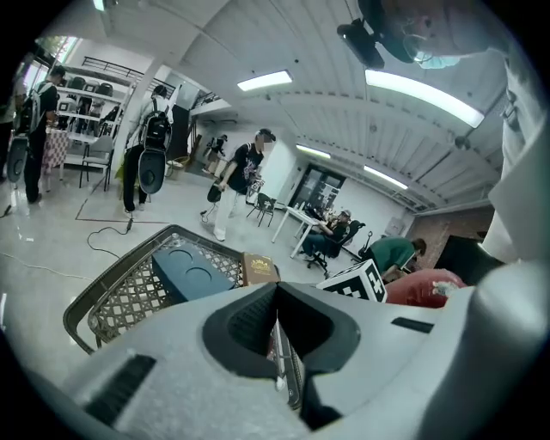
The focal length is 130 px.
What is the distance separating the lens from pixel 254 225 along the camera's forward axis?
113.11 inches

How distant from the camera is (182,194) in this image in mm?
2464

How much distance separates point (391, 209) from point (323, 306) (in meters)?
5.354

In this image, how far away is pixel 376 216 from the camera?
3.804 meters

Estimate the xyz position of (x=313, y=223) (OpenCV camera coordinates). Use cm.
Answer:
(61.9, 9.5, 206.7)

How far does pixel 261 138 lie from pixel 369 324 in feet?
5.849

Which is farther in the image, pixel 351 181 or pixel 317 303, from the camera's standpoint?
pixel 351 181

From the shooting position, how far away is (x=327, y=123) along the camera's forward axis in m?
2.542

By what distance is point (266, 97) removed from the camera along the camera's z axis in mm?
2112

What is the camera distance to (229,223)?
8.052ft

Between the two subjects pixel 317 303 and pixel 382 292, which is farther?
pixel 382 292

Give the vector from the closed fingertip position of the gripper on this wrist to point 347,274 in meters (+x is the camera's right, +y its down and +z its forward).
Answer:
(0.083, 0.018, 0.034)

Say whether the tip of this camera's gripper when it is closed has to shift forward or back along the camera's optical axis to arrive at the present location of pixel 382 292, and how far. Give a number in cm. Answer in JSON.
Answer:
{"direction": "forward", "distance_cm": 3.4}

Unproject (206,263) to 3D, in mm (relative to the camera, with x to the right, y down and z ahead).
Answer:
(-225, 149, 385)

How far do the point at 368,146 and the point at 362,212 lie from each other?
2262 mm

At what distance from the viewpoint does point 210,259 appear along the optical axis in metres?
0.512

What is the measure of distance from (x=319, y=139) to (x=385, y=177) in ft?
7.306

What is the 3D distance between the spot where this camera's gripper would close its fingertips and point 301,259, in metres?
2.435

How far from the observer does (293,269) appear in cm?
199.0

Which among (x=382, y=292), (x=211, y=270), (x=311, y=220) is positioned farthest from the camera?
(x=311, y=220)

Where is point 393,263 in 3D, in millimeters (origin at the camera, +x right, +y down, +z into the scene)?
(1522, 587, 1285)

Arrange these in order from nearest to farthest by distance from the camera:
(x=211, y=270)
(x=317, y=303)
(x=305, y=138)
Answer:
1. (x=317, y=303)
2. (x=211, y=270)
3. (x=305, y=138)

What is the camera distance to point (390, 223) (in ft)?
11.842

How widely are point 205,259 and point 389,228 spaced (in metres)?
5.277

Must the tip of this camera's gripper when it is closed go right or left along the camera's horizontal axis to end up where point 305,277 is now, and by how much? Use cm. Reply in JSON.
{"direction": "right", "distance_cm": 47.0}

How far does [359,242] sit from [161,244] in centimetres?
493.5

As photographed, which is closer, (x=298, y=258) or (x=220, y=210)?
(x=220, y=210)
